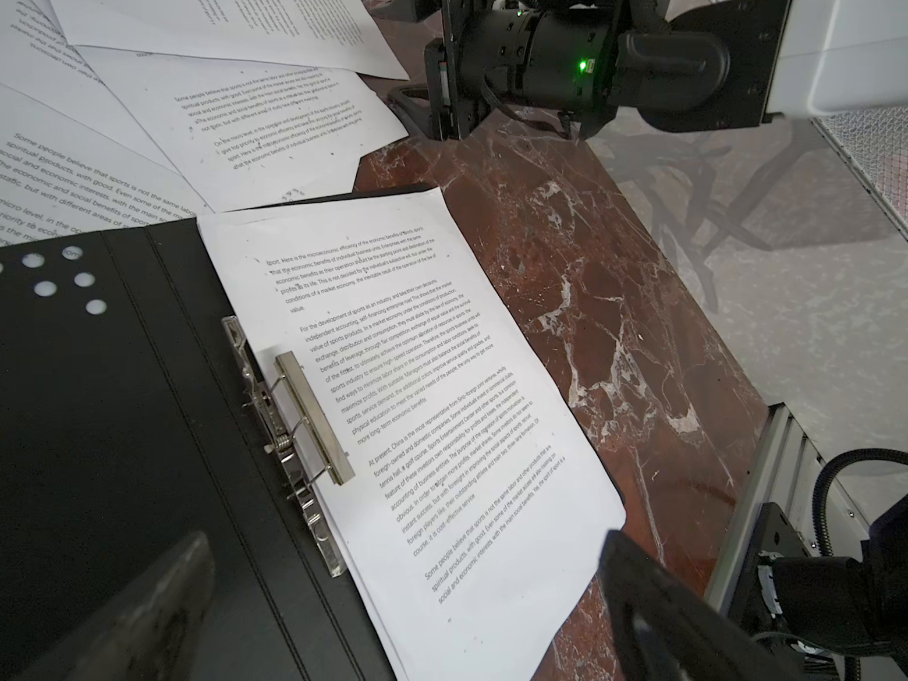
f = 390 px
Input: Does the metal clip at (313, 417) lie closer than 10 inches to the tips of the claw? Return JSON.
Output: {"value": true}
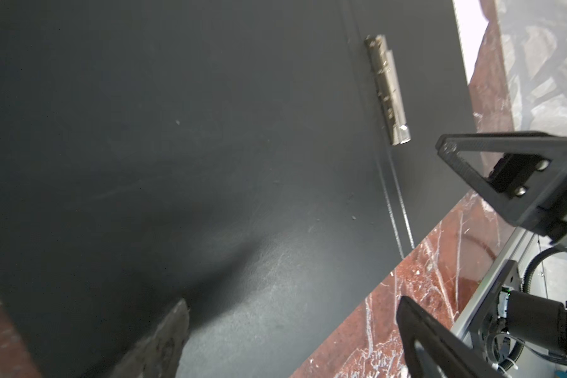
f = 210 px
Input: Does the metal spine clip lie closer than 20 inches to the tips of the claw? Return JSON.
Output: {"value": true}
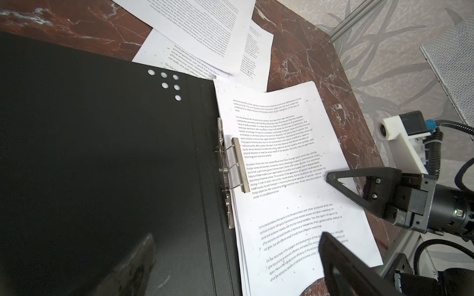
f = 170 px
Input: Does the metal clip at (237, 165) lie closer than 6 inches to the tips of the claw? Return JSON.
Output: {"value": true}
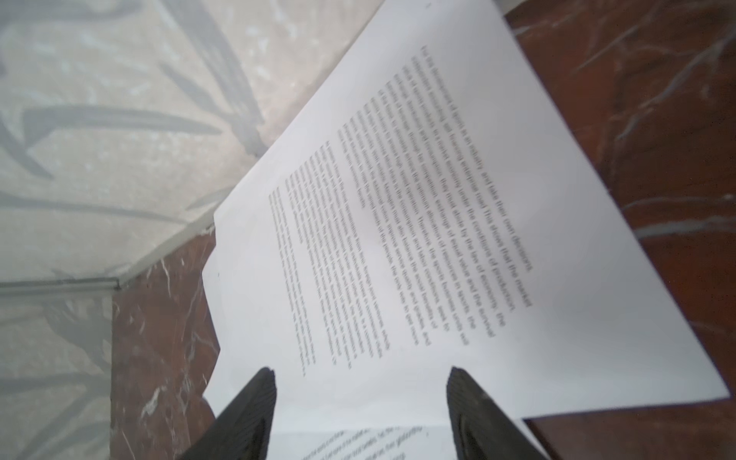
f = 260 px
Input: Does the top sheet at (438, 239) lie closer than 2 inches to the tips of the claw? Return JSON.
Output: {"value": false}
